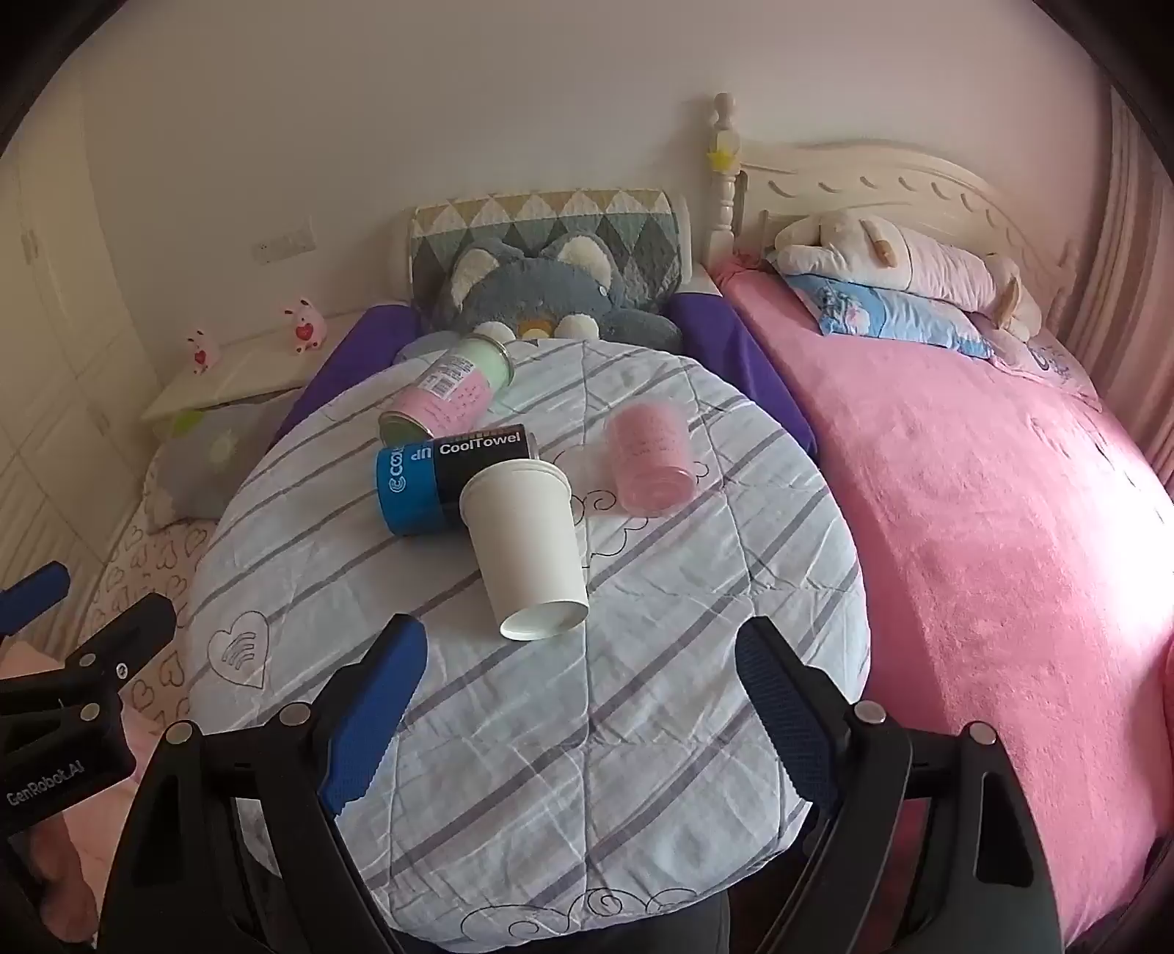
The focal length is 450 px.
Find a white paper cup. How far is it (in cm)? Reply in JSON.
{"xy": [515, 508], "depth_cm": 26.3}
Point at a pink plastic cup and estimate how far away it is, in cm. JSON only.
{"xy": [650, 452], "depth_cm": 30.0}
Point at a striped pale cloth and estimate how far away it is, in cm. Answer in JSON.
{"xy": [596, 776], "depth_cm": 20.7}
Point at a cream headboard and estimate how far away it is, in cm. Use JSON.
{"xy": [768, 183], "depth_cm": 92.5}
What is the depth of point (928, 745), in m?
0.059
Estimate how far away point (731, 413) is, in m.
0.412
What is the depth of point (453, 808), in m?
0.195
